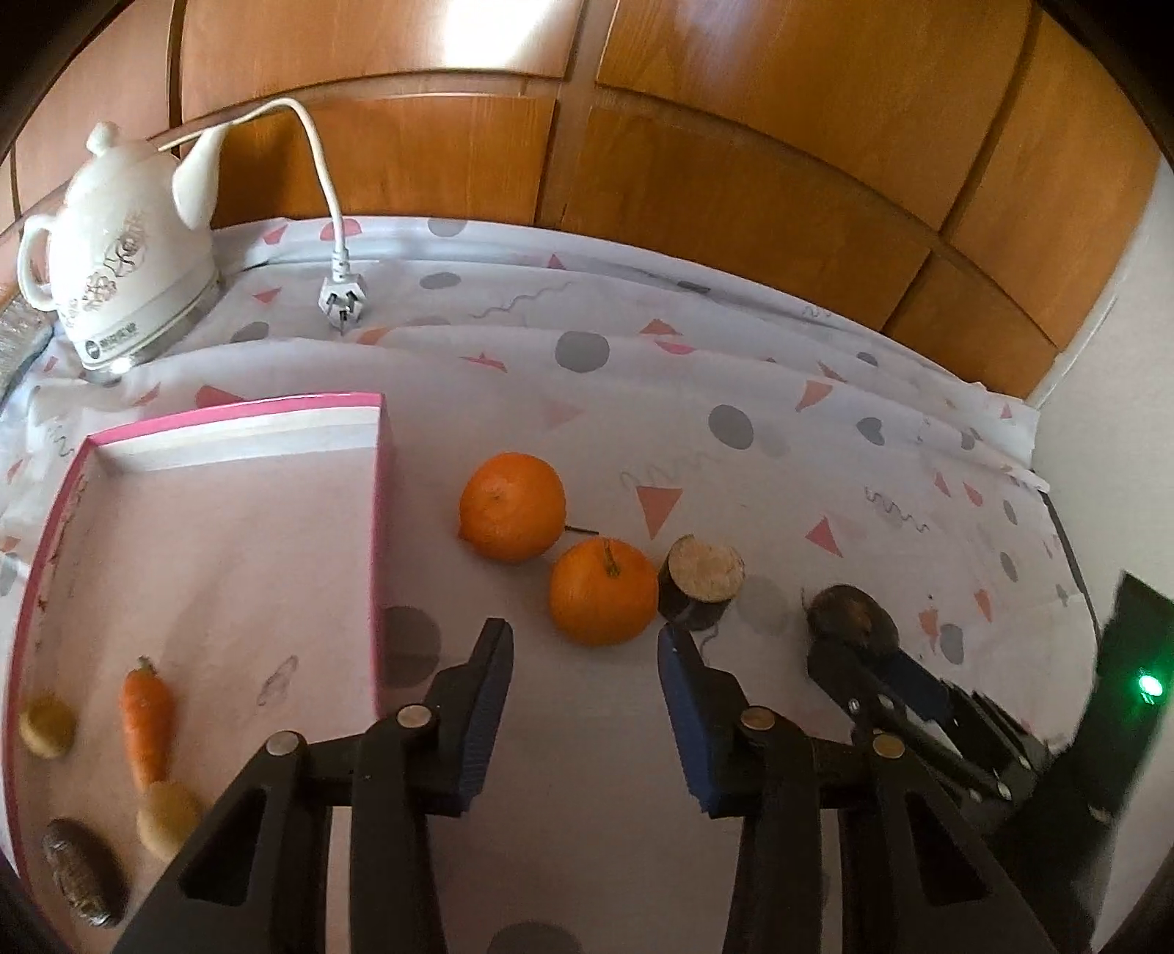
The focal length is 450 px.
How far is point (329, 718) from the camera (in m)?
0.121
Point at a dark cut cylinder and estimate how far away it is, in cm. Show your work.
Position in the image: (703, 574)
Opposite edges: (662, 566), (732, 599)
Span in the image = √((732 − 662)² + (599 − 566)²) = 77 px
Actual span ≈ 3.0 cm
Distance = focal length × actual span ÷ span in the image = 450 × 3.0 ÷ 77 = 17.5 cm
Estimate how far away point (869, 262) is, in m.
0.334
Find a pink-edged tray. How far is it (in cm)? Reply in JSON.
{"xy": [213, 541], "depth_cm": 14.3}
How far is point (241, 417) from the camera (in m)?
0.155
